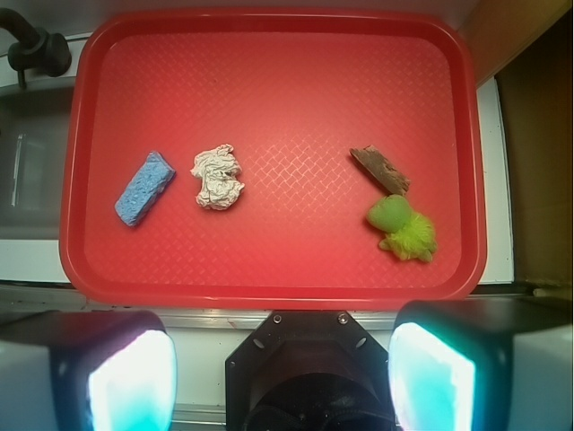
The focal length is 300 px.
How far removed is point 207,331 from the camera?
300mm

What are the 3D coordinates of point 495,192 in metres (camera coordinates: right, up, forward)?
(0.238, 0.029, 0.302)

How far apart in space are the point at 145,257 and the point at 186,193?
76 mm

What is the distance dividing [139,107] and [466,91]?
1.134 feet

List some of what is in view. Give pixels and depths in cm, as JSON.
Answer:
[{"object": "tray", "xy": [269, 277], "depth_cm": 29.2}, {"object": "plush", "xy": [404, 227], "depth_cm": 27.5}, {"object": "chip", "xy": [380, 168], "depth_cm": 28.5}, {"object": "paper wad", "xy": [217, 178], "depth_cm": 28.1}]

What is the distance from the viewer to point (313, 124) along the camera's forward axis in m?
0.305

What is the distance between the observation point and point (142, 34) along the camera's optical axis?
322 mm

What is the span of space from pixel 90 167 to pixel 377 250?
313mm

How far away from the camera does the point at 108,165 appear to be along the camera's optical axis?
0.308m

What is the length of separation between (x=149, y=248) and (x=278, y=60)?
0.786ft

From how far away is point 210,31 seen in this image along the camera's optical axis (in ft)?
1.048

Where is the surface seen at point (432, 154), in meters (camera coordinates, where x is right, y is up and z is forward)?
(0.166, 0.067, 0.300)

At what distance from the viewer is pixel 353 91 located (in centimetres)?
30.8

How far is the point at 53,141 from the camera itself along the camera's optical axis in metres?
0.334

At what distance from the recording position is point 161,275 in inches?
11.62
